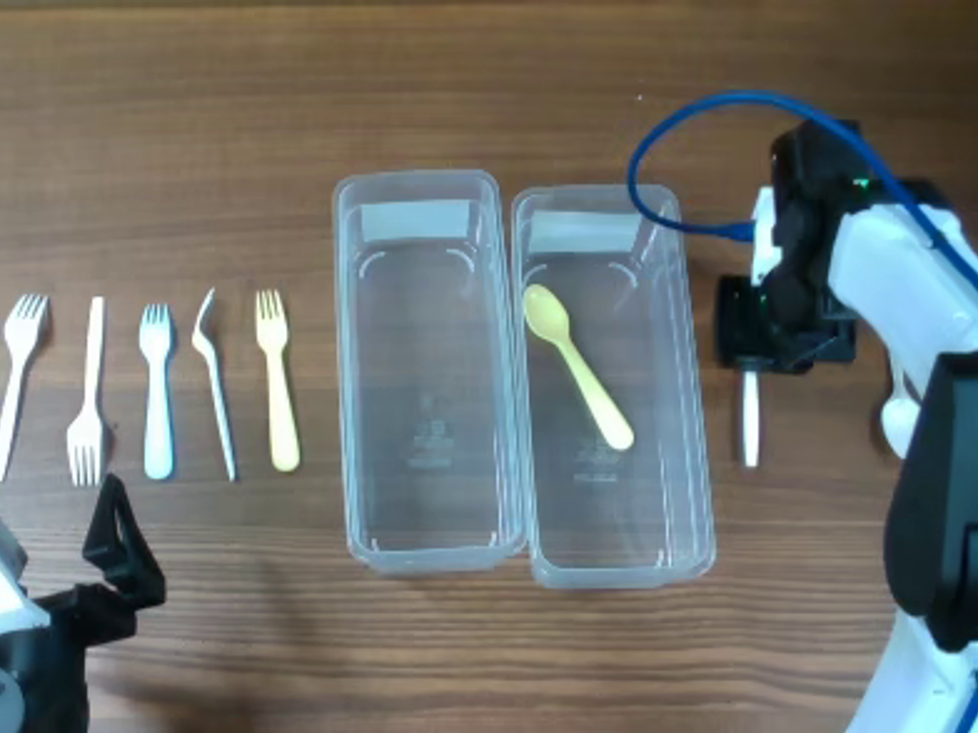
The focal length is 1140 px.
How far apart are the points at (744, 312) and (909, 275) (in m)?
0.259
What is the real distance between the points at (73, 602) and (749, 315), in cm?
52.9
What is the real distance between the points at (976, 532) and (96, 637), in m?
0.505
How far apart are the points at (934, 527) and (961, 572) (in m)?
0.023
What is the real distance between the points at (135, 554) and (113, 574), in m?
0.039
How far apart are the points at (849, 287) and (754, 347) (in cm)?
18.7
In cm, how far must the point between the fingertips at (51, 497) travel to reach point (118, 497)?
5.7
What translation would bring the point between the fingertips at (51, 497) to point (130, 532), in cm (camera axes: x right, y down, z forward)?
5.8, 2.2, -2.1
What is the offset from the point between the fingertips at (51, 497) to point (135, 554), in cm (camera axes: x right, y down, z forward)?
6.2, 3.6, -2.4
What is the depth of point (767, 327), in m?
0.838
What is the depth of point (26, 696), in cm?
58.8
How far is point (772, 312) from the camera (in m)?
0.819
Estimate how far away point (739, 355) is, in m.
0.856
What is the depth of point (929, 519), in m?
0.525
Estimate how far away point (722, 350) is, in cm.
85.6
